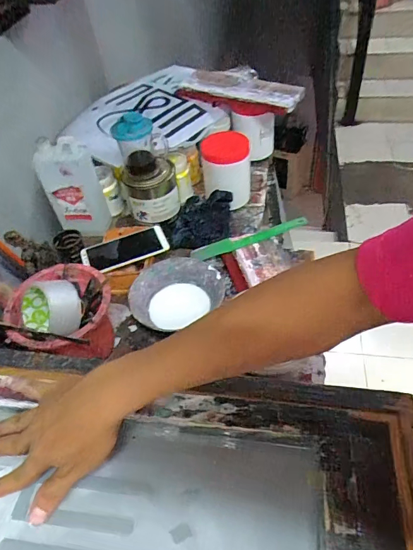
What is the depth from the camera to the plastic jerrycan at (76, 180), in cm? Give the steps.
Edges: (61, 136), (95, 236)
Physical size parallel to the image plane: about 21.8 cm
Apparent size = sqrt((95 - 61)^2 + (236 - 136)^2) = 106 px
Focal length: about 400 px
Distance from the camera = focal length * physical size / apparent size = 400 * 21.8 / 106 = 82.3 cm
